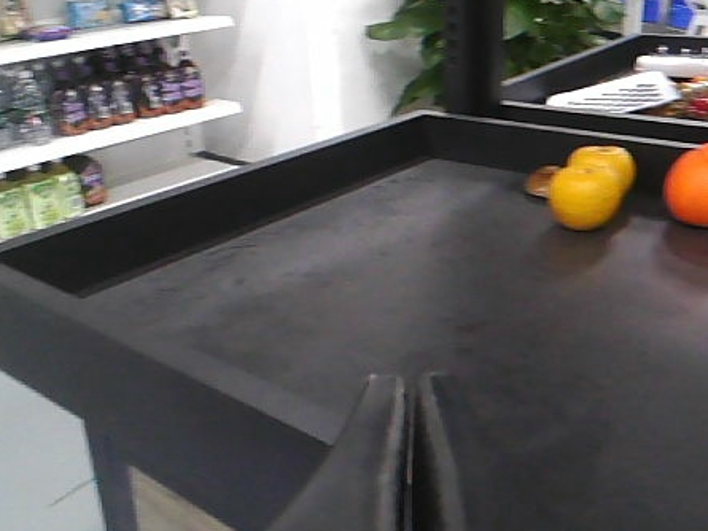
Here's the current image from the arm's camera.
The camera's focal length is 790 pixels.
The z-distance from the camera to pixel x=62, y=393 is 0.673 m.
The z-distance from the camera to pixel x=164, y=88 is 2.641 m.
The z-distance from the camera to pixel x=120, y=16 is 2.709 m.
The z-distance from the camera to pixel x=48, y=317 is 0.645 m.
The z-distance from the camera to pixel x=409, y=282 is 0.791 m.
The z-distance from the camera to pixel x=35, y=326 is 0.666 m.
